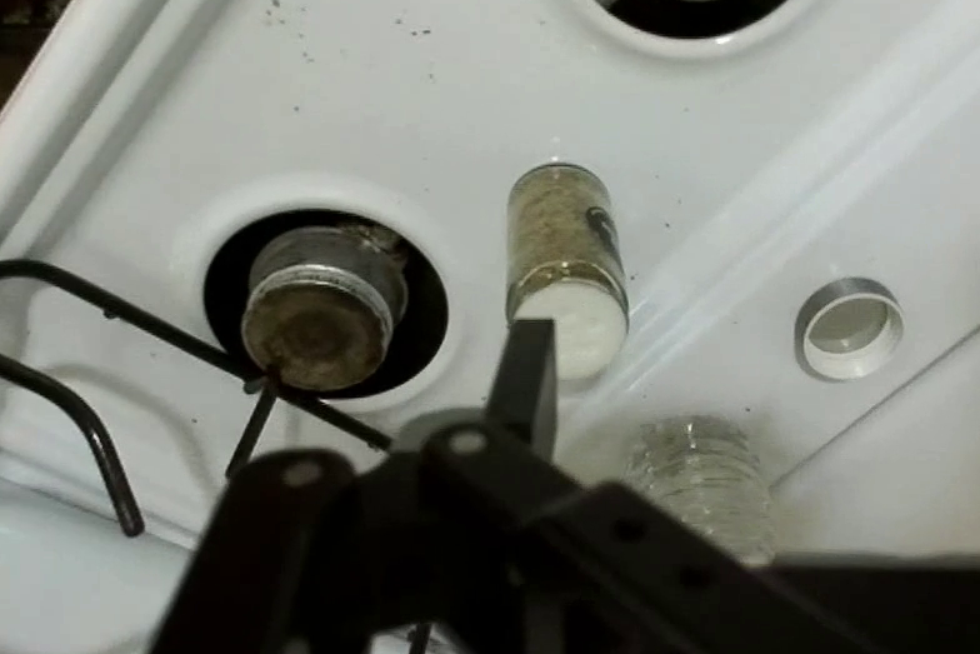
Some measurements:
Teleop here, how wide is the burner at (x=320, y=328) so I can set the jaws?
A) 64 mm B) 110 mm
A
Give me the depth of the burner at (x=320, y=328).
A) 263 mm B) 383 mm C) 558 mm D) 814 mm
B
